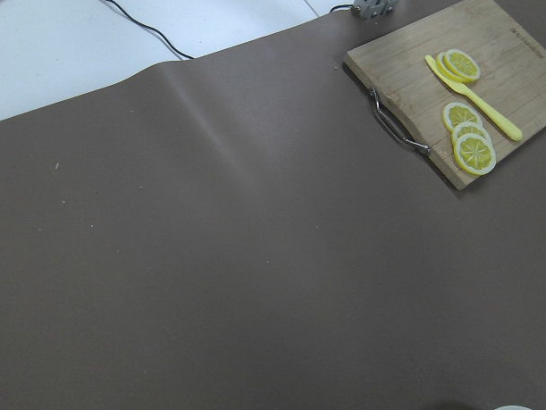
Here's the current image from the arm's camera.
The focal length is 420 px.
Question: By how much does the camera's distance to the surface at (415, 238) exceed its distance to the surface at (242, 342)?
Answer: roughly 8.9 centimeters

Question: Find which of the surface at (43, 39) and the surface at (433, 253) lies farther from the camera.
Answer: the surface at (43, 39)

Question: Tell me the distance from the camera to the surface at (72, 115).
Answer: roughly 45.9 centimeters

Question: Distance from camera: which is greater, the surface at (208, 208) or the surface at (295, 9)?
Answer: the surface at (295, 9)

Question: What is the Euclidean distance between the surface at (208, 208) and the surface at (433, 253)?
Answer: roughly 26.3 centimeters

